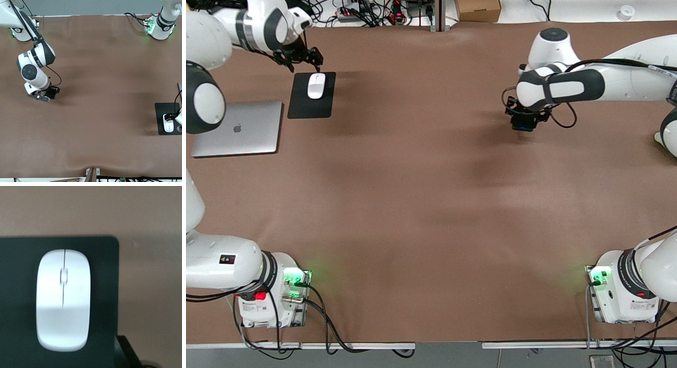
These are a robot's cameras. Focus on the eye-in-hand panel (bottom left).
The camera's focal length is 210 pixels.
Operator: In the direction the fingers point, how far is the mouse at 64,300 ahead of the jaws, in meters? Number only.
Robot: 0.068
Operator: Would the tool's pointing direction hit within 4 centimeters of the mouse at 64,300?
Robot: Yep.
